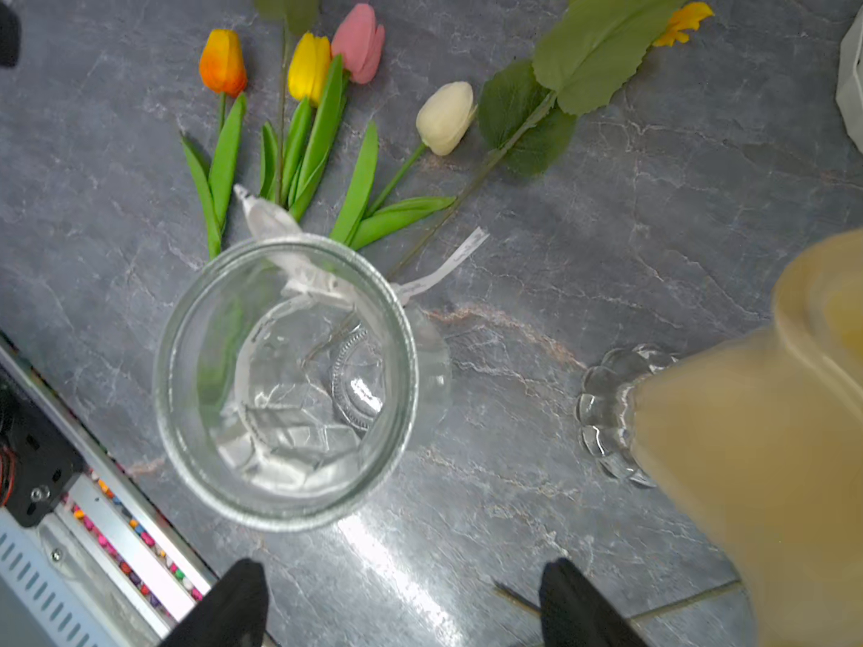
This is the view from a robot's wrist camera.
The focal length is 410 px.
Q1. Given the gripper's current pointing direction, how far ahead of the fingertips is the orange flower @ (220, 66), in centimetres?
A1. about 31.4 centimetres

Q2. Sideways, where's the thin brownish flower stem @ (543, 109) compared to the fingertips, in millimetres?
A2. right 97 millimetres

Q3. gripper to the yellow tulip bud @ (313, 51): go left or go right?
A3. left

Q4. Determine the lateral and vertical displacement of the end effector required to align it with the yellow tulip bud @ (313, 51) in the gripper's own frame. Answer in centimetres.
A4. left 6.6 centimetres, up 13.9 centimetres

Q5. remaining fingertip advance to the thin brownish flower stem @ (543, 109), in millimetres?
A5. about 260 millimetres

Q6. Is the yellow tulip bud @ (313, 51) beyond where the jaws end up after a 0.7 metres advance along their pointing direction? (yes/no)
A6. no

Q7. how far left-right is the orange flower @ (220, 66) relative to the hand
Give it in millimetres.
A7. left 143 millimetres

